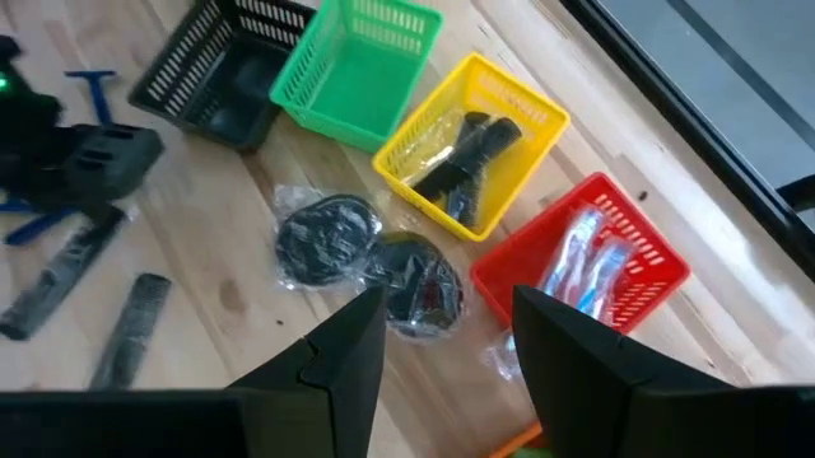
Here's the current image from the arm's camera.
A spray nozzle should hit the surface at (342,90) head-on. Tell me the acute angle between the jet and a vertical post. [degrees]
0°.
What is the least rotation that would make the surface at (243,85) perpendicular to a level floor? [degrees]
89°.
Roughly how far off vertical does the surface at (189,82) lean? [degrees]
12°.
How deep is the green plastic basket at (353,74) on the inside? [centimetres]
5.5 centimetres.
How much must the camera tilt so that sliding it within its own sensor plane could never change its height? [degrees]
18°.
